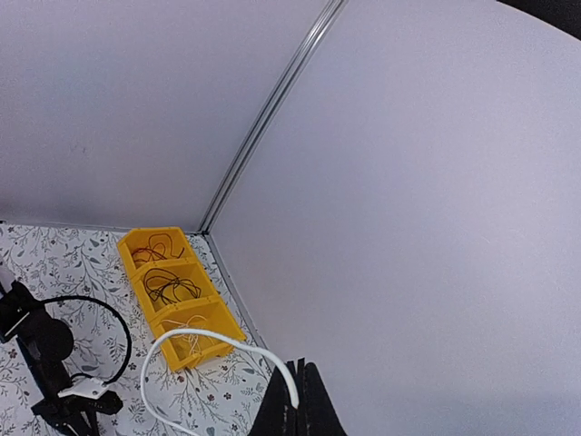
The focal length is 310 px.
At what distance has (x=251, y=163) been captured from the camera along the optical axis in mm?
881

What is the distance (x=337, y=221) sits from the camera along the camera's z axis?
25.48 inches

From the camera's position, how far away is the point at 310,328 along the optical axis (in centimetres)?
67.3

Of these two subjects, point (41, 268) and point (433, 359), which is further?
point (41, 268)

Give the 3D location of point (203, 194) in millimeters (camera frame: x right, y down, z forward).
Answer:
(-272, -66, 932)

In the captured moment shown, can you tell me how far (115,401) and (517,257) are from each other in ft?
2.041

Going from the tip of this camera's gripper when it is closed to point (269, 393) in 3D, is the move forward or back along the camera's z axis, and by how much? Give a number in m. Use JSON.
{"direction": "back", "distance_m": 0.022}

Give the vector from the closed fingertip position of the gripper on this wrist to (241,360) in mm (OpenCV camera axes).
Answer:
(-121, 293, 590)

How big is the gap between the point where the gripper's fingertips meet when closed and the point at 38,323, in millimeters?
386

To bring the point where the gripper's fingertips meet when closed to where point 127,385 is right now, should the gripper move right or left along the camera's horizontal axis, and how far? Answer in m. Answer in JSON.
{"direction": "left", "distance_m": 0.320}

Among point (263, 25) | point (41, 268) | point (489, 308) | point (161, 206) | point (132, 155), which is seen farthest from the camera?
point (161, 206)

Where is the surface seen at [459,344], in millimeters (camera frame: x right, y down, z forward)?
(281, 215, 435)

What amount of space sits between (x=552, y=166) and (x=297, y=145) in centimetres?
56.2

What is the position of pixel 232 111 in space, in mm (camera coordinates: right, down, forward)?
(-157, -279, 784)

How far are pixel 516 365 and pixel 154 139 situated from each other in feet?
2.955

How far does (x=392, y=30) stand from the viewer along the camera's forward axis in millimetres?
569

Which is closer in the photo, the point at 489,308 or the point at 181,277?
the point at 489,308

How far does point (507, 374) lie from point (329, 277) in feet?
1.323

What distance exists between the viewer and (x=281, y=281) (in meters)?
0.750

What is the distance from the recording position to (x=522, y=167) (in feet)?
1.271

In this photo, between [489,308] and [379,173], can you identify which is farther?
[379,173]

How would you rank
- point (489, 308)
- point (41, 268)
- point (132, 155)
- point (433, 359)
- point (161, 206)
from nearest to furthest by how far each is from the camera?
1. point (489, 308)
2. point (433, 359)
3. point (41, 268)
4. point (132, 155)
5. point (161, 206)

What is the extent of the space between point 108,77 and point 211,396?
723 millimetres

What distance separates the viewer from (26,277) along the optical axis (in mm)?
500

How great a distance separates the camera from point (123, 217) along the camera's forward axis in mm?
823

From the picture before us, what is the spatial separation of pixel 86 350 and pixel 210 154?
595mm

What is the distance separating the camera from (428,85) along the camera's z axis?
51.1 cm
